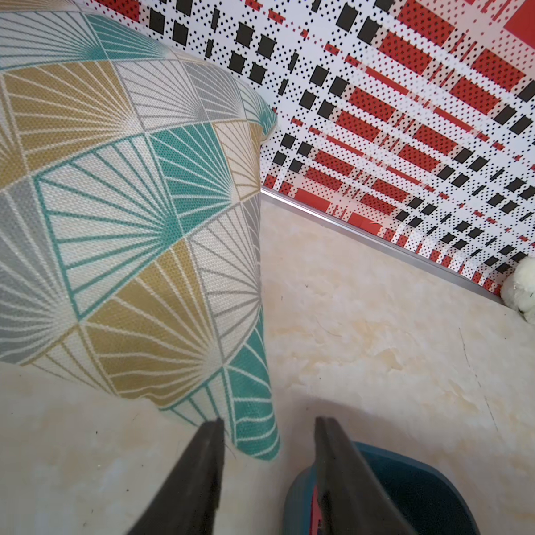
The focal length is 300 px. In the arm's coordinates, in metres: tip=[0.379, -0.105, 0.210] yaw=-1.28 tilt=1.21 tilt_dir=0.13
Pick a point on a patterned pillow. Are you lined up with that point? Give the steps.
Patterned pillow: pixel (47, 214)
Spot straight below the gripper: (165, 496)
Offset right in the picture ≈ -0.104 m
Offset up in the picture ≈ 0.094 m
Picture right, in the arm's axes = (cos(yaw), sin(yaw)) = (cos(-1.28), sin(-1.28)) = (0.287, -0.958)
Picture up, in the arm's axes = (-sin(yaw), cos(yaw)) = (0.958, 0.287)
Move = offset right · picture right + offset up · picture up = -0.104 · (0.287, -0.958) + 0.094 · (0.958, 0.287) = (0.060, 0.127) m
New position = tip + move = (0.379, -0.105) + (0.060, 0.127) = (0.439, 0.022) m
Length of the move = √(0.060² + 0.127²) = 0.140 m
Lined up (within 0.02 m)? 0.140 ≥ 0.02, so no
